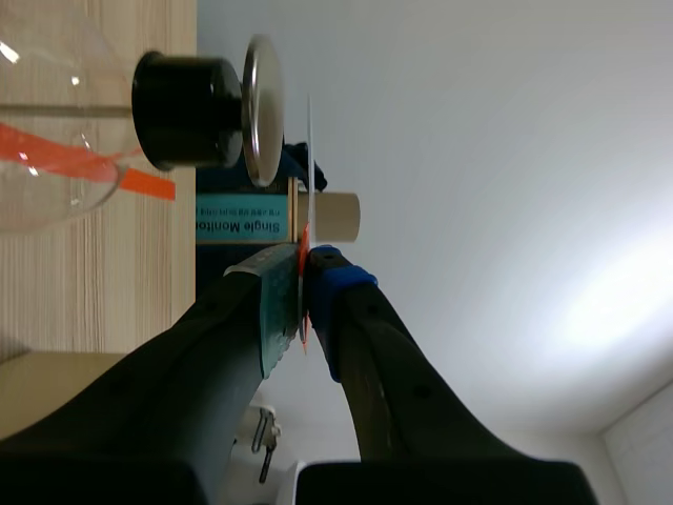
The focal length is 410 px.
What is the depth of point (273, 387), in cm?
211.6
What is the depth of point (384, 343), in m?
0.078
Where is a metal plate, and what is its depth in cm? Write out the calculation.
Pixel: (263, 115)
Edges: (262, 36), (262, 186)
Apparent size = 186 − 36 = 150 px
True size ≈ 4.9 cm
Depth = focal length × true size / apparent size = 410 × 4.9 / 150 = 13.4 cm
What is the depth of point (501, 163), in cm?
110.2
